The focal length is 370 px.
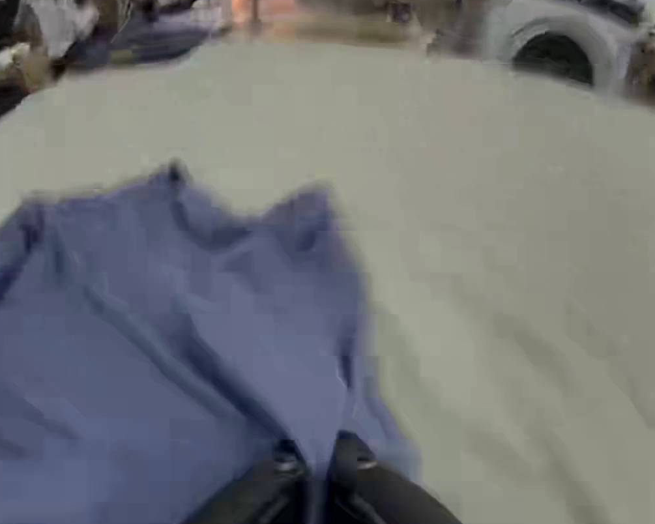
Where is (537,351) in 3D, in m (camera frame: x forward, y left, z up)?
(0.225, -0.145, -0.060)

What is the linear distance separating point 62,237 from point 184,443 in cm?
16.1

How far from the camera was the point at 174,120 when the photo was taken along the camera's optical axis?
1.411ft

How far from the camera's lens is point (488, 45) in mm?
1042

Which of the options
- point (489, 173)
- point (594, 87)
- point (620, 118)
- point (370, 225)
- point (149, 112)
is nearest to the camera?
point (370, 225)

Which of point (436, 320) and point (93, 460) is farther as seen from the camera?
point (436, 320)

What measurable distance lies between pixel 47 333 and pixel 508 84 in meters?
0.817

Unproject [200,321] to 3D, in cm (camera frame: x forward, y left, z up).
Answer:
(16.5, 5.9, -2.8)

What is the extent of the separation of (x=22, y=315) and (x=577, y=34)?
59.30 inches

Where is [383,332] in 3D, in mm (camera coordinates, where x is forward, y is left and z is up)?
(232, -36, -45)

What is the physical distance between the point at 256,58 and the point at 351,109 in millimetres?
309

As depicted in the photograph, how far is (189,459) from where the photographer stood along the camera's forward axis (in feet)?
0.439

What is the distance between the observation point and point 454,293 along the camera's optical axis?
25.7cm

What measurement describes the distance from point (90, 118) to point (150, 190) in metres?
0.344

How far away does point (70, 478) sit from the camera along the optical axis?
0.119 m

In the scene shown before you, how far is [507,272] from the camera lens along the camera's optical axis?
0.275 m

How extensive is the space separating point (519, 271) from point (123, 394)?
0.937 ft

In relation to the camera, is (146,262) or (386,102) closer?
(146,262)

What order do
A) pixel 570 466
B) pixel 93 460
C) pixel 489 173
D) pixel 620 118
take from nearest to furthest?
pixel 93 460
pixel 570 466
pixel 489 173
pixel 620 118

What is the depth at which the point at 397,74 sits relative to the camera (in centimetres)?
60.2

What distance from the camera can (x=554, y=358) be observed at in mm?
221

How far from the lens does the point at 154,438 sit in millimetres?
138

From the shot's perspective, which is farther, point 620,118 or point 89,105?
point 620,118
